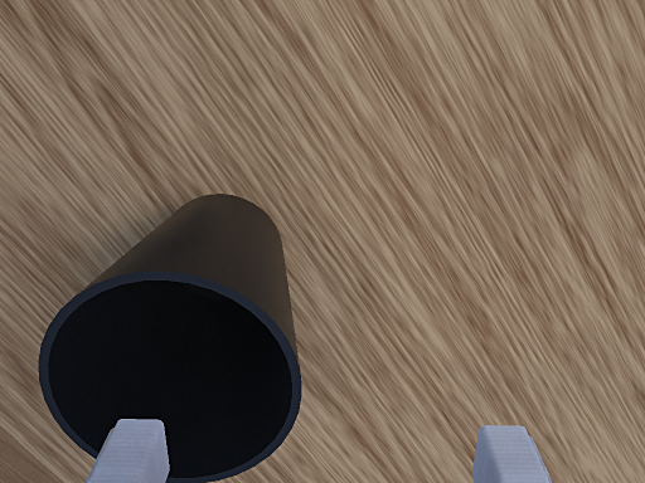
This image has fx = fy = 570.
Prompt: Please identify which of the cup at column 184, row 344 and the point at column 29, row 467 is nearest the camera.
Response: The cup at column 184, row 344 is in front.

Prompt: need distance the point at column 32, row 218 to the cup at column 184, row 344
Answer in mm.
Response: Somewhere around 96 millimetres.

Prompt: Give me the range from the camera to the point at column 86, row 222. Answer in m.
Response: It's about 0.269 metres away.

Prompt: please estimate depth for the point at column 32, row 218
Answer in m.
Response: Close to 0.268 metres.

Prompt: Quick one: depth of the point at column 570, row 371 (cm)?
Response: Looks like 30.4 centimetres.

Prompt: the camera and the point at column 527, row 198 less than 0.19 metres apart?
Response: Nope

